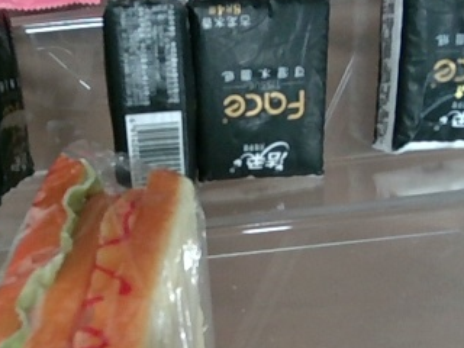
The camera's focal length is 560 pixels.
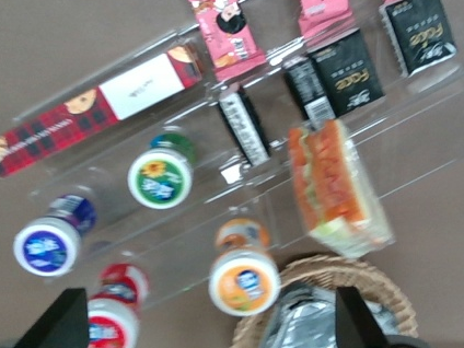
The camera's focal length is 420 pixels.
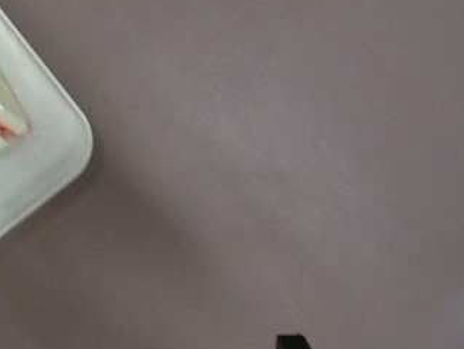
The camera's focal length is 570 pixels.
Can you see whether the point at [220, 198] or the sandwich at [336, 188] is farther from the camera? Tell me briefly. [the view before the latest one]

The point at [220, 198] is the more distant one.

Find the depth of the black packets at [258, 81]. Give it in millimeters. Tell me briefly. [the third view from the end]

About 224 mm from the camera.

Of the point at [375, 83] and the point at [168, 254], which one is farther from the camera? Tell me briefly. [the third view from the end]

The point at [375, 83] lies farther out.

